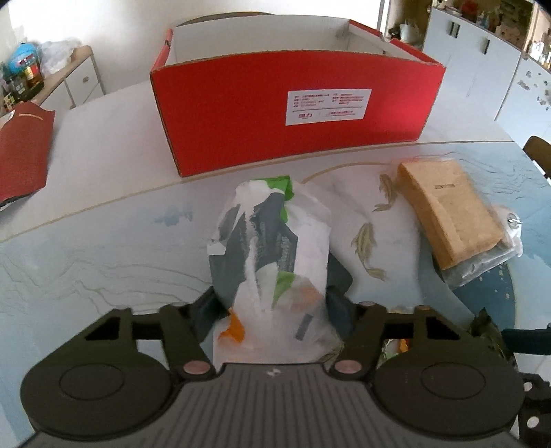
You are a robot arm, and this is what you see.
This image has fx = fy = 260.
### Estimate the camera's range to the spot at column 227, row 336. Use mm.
~109 millimetres

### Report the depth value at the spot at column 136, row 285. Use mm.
~168 millimetres

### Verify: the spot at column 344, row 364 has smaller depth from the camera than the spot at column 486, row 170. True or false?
True

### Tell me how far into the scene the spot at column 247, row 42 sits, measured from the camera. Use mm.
~298 millimetres

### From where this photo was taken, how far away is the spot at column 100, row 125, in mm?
~302 millimetres

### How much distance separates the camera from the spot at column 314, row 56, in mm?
~157 millimetres

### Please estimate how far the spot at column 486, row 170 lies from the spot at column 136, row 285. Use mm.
~415 millimetres

